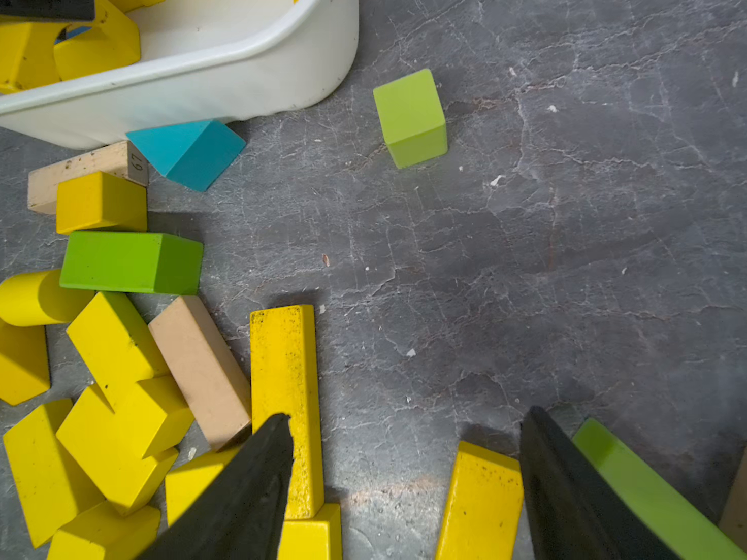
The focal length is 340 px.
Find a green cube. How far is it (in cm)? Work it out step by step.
Position in the image: (408, 101)
Opposite edges: (382, 128), (442, 110)
Size in the image = √((442 − 382)² + (128 − 110)²) = 63 px
True size ≈ 3.0 cm
Depth = focal length × true size ÷ size in the image = 340 × 3.0 ÷ 63 = 16.2 cm
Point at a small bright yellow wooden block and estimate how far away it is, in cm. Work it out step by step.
Position in the image: (283, 328)
Opposite edges: (252, 415), (319, 411)
Size in the image = √((319 − 252)² + (415 − 411)²) = 67 px
True size ≈ 3.2 cm
Depth = focal length × true size ÷ size in the image = 340 × 3.2 ÷ 67 = 16.2 cm
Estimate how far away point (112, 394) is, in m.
0.18
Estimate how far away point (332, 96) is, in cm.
20.9
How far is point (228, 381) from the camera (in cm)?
17.5
